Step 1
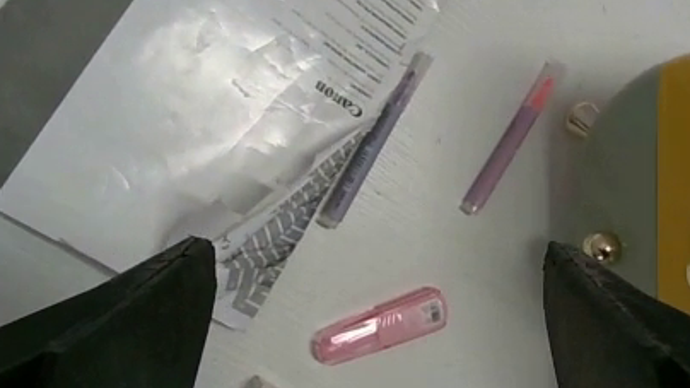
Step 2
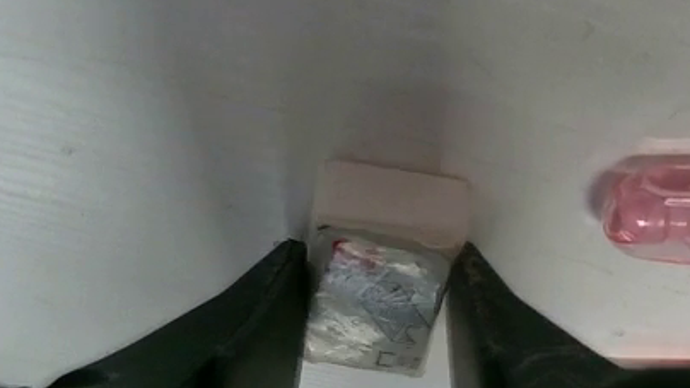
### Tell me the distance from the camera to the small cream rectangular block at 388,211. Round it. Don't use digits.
five inches

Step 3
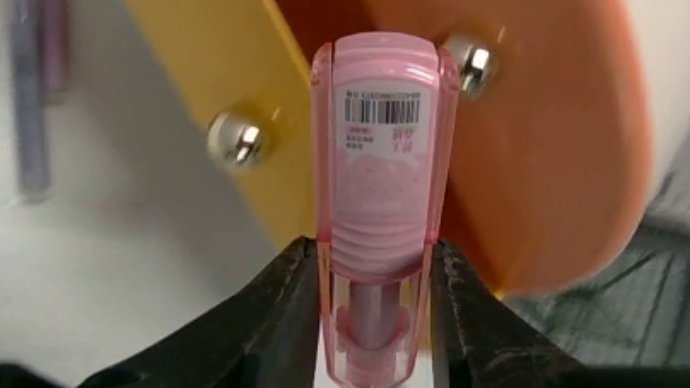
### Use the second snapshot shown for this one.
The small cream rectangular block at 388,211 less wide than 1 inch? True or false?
true

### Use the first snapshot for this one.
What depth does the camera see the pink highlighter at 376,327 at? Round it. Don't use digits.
sixteen inches

